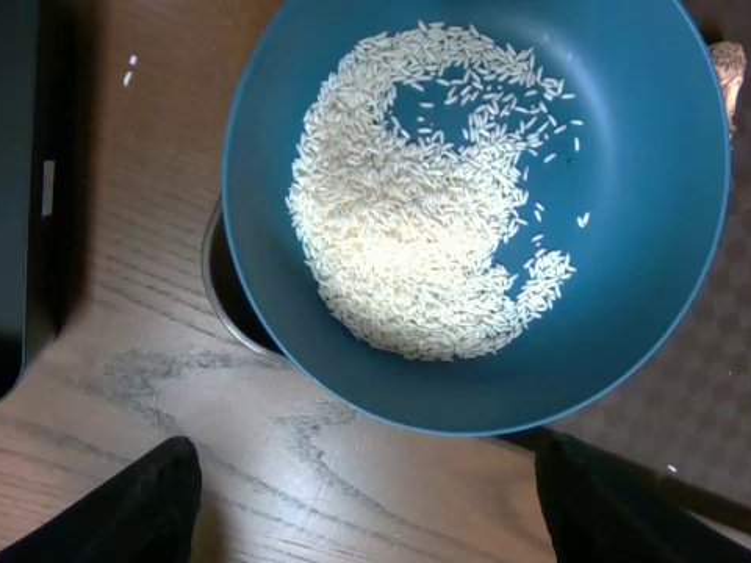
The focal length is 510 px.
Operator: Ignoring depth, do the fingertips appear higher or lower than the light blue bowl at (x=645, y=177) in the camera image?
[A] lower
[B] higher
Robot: [A]
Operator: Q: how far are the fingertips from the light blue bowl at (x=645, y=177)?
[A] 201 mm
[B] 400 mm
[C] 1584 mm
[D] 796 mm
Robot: [A]
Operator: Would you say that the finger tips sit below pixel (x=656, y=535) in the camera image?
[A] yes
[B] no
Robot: [B]
